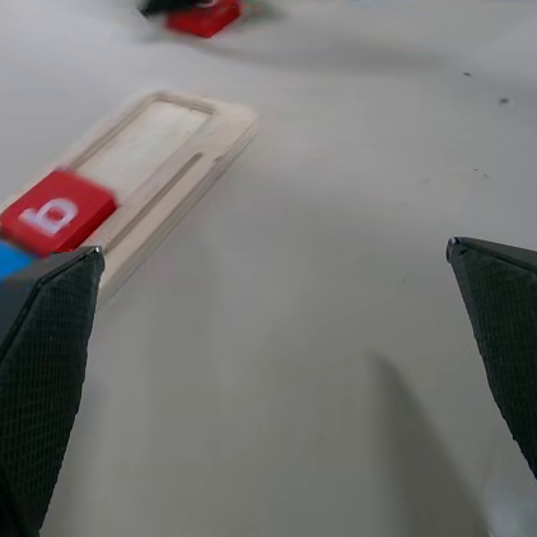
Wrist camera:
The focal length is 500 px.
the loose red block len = 1.5 inches
